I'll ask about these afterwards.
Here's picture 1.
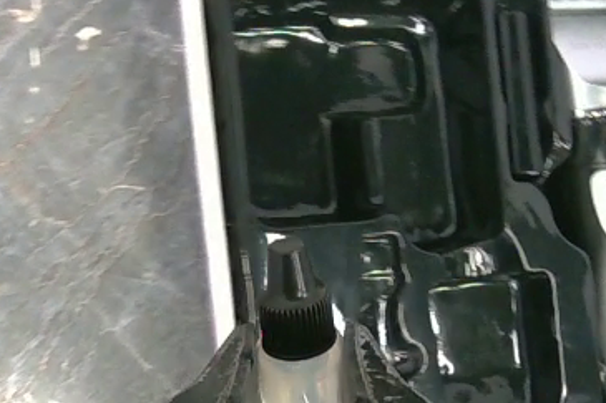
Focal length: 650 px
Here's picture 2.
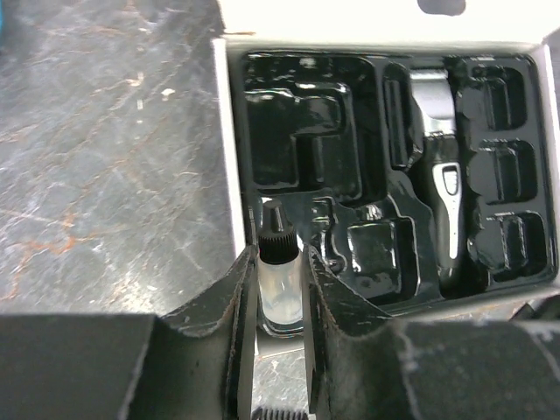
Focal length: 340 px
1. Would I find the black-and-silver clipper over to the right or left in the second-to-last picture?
Right.
